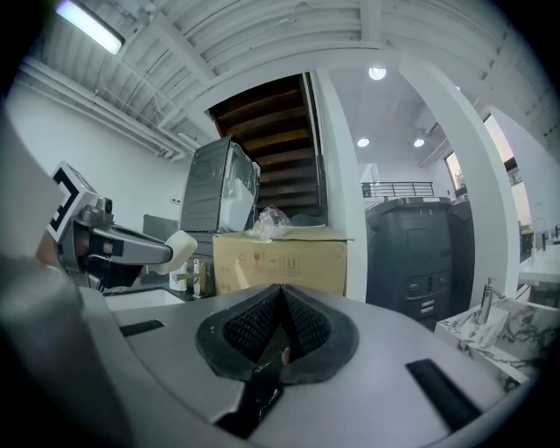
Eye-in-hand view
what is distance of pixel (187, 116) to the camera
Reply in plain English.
From where the picture was taken, pixel (187, 116) is about 1311 mm away.
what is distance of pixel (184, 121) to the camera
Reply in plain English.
From where the picture was taken, pixel (184, 121) is about 1486 mm away.
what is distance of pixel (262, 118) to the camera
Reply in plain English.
From where the picture was taken, pixel (262, 118) is about 1474 mm away.
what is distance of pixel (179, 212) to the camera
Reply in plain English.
From where the picture was taken, pixel (179, 212) is about 2316 mm away.
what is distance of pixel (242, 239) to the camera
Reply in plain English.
From where the picture was taken, pixel (242, 239) is about 478 mm away.
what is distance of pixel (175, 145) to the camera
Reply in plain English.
From where the picture was taken, pixel (175, 145) is about 1807 mm away.
